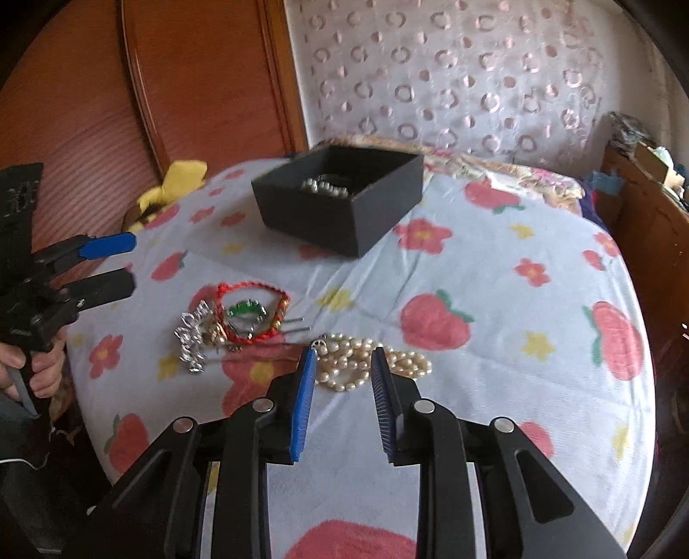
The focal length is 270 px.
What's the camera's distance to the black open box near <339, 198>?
7.1in
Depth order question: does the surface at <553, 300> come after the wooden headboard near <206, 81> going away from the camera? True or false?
false
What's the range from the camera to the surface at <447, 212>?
10.2in
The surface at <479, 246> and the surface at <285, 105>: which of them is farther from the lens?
the surface at <285, 105>
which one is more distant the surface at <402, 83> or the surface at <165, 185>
the surface at <402, 83>
